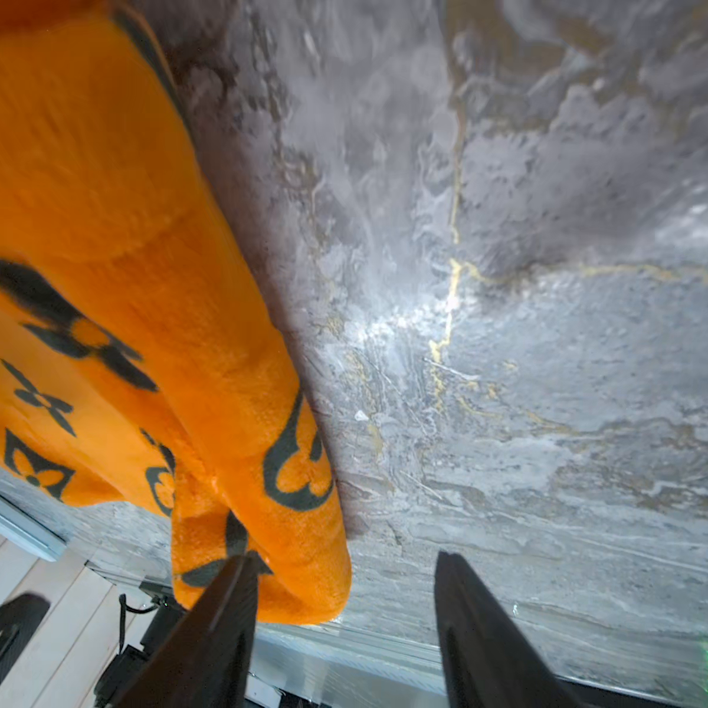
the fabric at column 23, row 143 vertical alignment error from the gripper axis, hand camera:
0.087 m up.
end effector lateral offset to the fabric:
0.062 m to the left.
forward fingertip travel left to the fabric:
0.019 m.
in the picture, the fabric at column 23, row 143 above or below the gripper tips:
Above.
